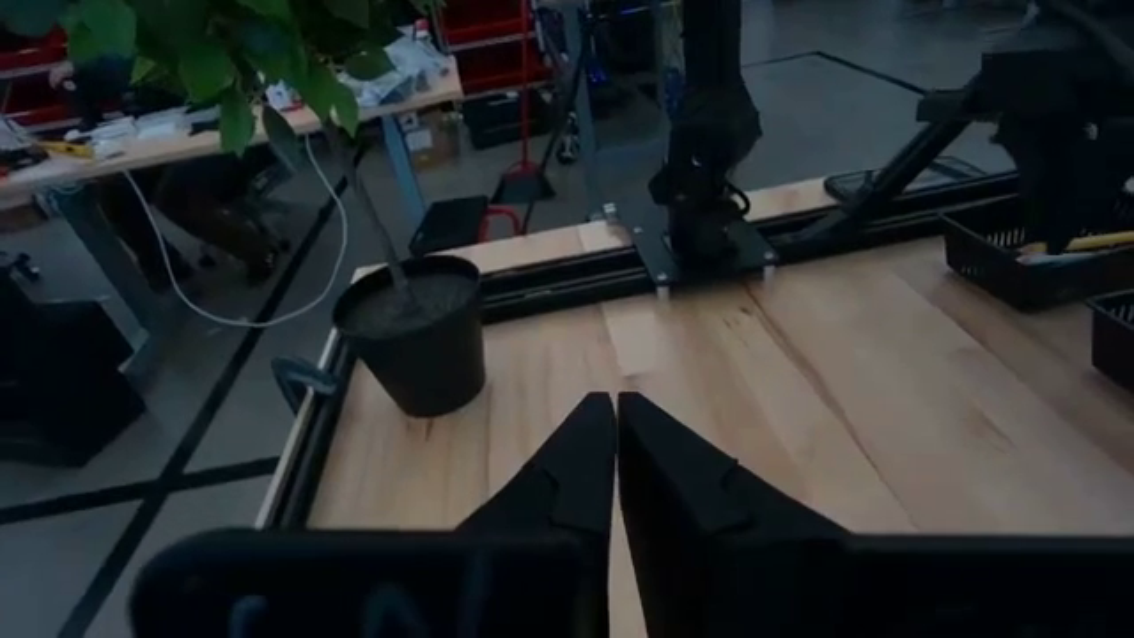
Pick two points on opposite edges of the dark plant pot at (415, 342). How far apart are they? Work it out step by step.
True size ≈ 10.0 cm
Edges: (347, 341), (480, 333)
Size in pixels = √((480 − 347)² + (341 − 333)²) = 133 px
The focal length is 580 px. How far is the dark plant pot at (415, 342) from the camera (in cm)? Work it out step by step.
Distance = focal length × true size ÷ size in pixels = 580 × 10.0 ÷ 133 = 43.6 cm
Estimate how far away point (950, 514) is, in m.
0.336
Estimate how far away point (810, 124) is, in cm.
314.7
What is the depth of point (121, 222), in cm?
238.8
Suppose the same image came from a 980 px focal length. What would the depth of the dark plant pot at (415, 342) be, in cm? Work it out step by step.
Distance = focal length × true size ÷ size in pixels = 980 × 10.0 ÷ 133 = 73.7 cm
